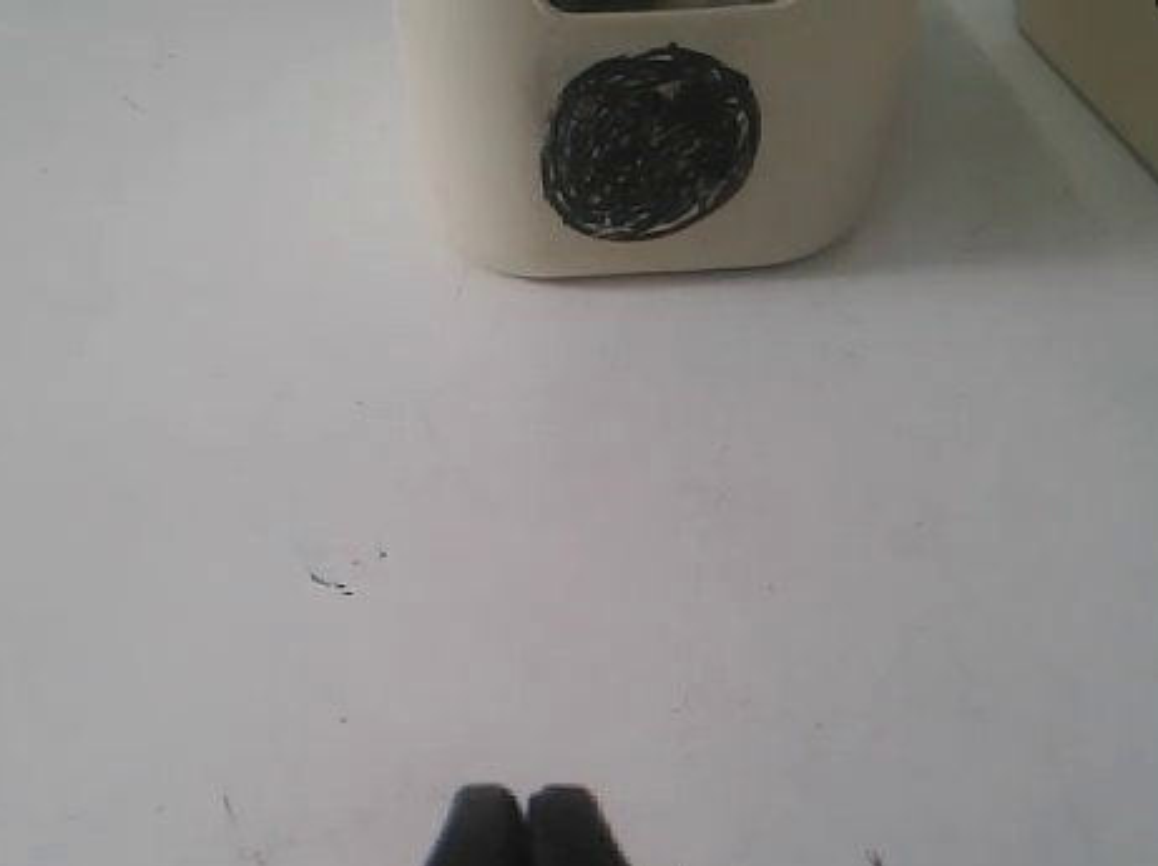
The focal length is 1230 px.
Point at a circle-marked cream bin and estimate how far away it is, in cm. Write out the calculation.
Pixel: (664, 139)
Opposite edges: (420, 138), (885, 138)
Size in the image = 885 - 420 = 465 px
True size ≈ 15.2 cm
Distance from the camera = focal length × true size / size in the image = 1230 × 15.2 / 465 = 40.2 cm
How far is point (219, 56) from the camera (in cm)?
58.2
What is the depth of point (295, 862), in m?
0.261
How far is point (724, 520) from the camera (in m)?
0.337
